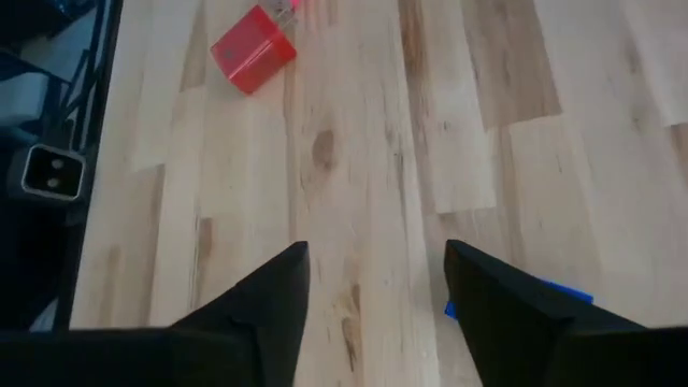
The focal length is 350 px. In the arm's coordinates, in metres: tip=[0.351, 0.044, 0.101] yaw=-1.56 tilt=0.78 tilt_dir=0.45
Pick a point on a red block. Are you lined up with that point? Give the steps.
Red block: pixel (254, 49)
Going straight down, the gripper lands at: (440, 279)
Gap right in the picture ≈ -0.120 m
Gap up in the picture ≈ 0.173 m
Picture right, in the arm's axes = (cos(yaw), sin(yaw)) = (cos(-1.56), sin(-1.56)) = (0.011, -1.000)
Picture up, in the arm's axes = (-sin(yaw), cos(yaw)) = (1.000, 0.011)
Move = gap right * picture right + gap up * picture up = -0.120 * (0.011, -1.000) + 0.173 * (1.000, 0.011) = (0.172, 0.122) m
Goal = tip + move = (0.351, 0.044) + (0.172, 0.122) = (0.523, 0.166) m
Distance to move = sqrt(0.172^2 + 0.122^2) = 0.211 m
Lined up (within 0.02 m)? 0.211 >= 0.02, so no
